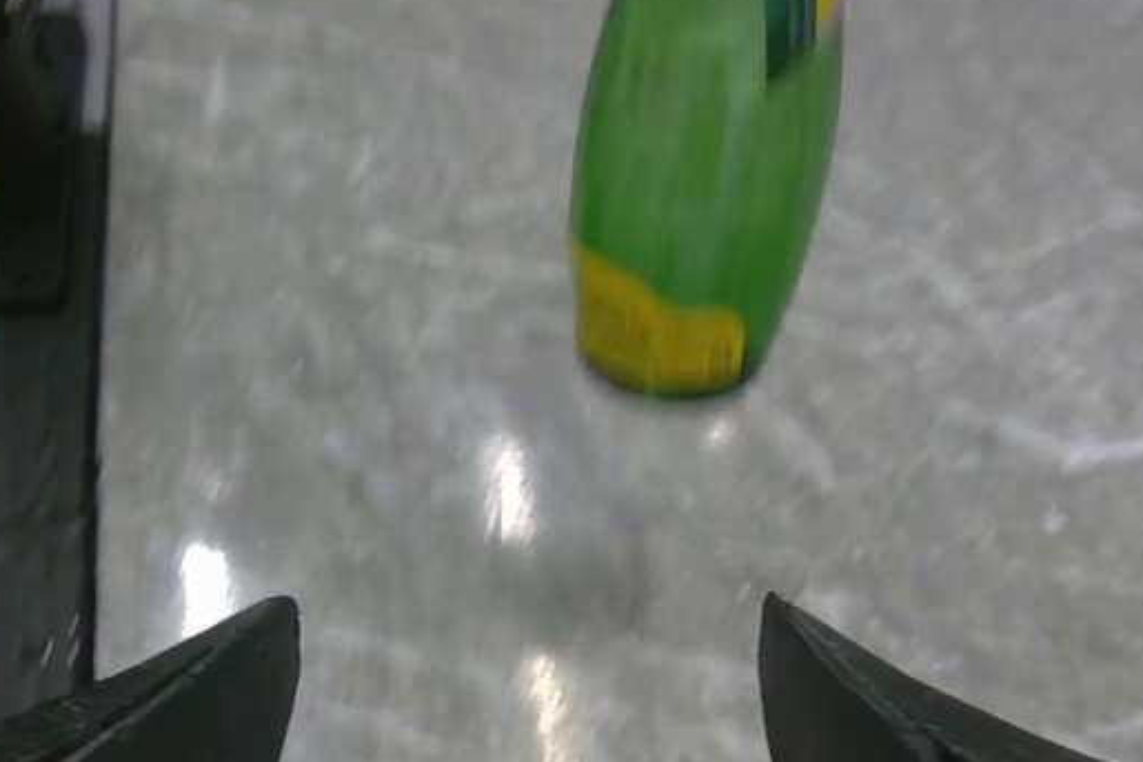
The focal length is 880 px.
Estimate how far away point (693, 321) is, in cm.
24.1
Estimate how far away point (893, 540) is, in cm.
38.6
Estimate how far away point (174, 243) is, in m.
0.412
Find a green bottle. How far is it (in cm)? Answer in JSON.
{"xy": [717, 78], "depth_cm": 20.6}
